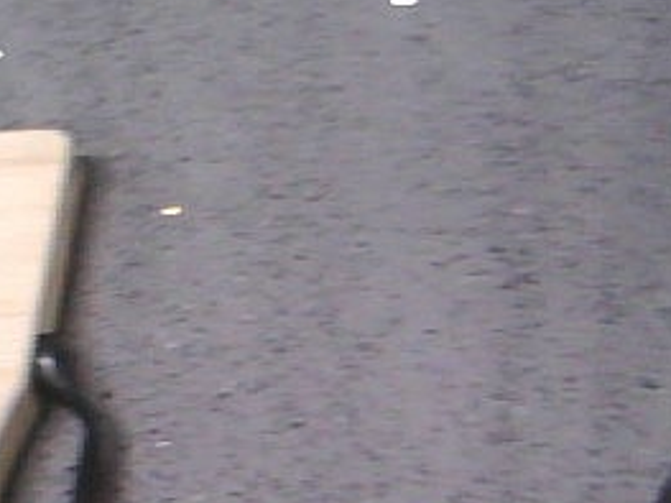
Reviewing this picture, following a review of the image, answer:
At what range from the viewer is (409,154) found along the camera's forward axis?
405 millimetres

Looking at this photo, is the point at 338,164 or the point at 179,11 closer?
the point at 338,164

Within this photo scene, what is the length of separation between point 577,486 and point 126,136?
0.194 m

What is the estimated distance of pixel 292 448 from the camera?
1.098 ft

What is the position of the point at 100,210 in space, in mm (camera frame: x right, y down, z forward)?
(-76, -13, 400)

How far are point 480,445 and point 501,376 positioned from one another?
2.3 cm

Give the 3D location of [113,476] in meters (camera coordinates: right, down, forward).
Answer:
(-0.059, 0.060, 0.333)

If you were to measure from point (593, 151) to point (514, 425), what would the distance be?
106 millimetres

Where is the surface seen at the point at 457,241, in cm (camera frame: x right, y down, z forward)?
(3.7, -0.3, 37.9)

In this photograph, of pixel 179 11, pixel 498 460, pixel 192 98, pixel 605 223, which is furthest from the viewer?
pixel 179 11

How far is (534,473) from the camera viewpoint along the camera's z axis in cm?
32.3

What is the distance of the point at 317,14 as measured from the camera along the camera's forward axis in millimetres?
458

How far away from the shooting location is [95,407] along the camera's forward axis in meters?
0.349

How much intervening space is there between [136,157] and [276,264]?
71 mm

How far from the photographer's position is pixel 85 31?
463mm

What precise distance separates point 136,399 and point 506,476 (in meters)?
0.104

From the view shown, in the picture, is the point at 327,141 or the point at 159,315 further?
the point at 327,141

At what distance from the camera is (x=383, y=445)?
333mm

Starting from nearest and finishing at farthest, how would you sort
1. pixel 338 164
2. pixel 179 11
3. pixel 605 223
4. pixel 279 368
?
1. pixel 279 368
2. pixel 605 223
3. pixel 338 164
4. pixel 179 11

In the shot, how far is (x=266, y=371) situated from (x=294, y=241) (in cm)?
5.0

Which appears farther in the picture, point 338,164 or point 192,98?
point 192,98

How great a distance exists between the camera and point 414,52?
0.439 m

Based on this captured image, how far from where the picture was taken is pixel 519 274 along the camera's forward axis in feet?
1.206
